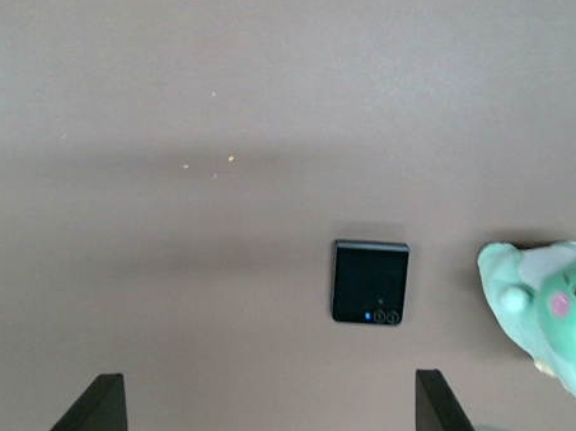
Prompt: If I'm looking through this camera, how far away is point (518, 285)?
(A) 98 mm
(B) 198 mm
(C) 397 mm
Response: (C) 397 mm

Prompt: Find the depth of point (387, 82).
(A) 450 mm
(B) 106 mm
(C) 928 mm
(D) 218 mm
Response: (A) 450 mm

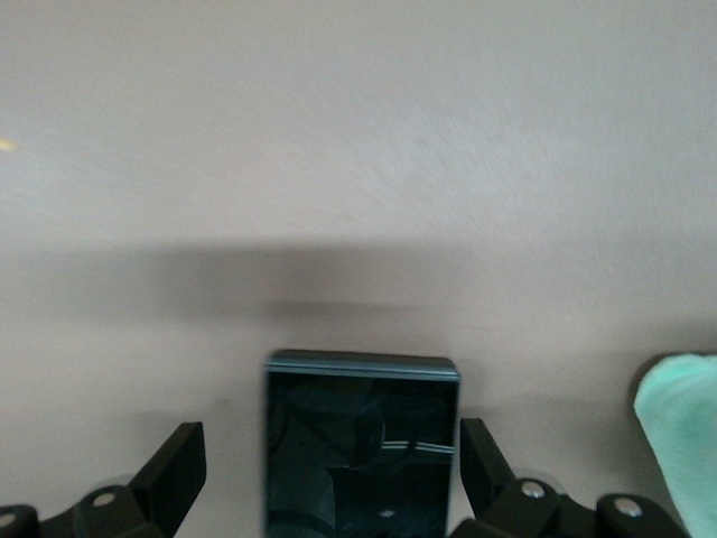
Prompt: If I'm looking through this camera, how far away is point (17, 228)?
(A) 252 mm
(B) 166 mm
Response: (B) 166 mm

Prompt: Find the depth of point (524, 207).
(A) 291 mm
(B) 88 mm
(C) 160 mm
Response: (C) 160 mm

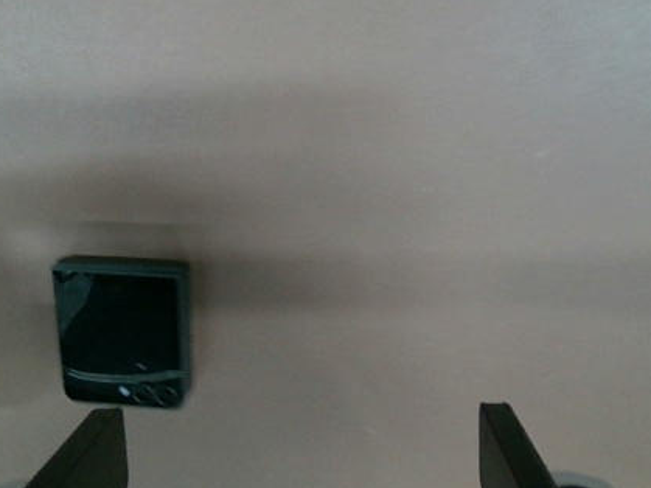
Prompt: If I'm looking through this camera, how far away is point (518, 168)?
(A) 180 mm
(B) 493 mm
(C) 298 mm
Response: (C) 298 mm

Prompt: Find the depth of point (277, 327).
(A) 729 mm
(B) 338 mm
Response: (B) 338 mm

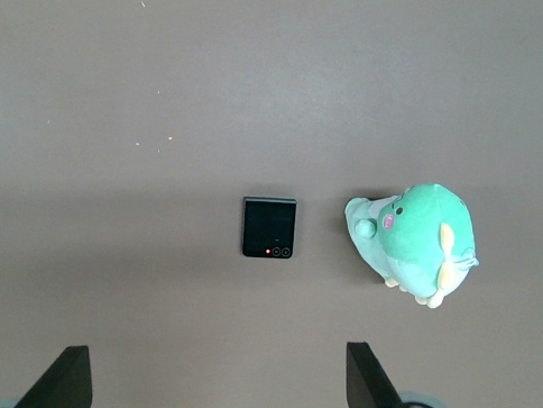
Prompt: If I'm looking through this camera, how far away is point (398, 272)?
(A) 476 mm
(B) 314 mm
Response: (A) 476 mm

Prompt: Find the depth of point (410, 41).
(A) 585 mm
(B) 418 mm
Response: (A) 585 mm

